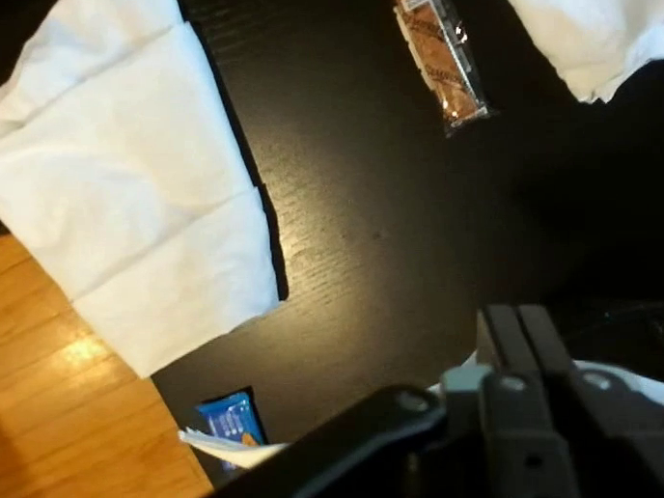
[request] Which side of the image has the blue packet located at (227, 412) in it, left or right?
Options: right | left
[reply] left
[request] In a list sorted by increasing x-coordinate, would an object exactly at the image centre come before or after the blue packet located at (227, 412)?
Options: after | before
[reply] after
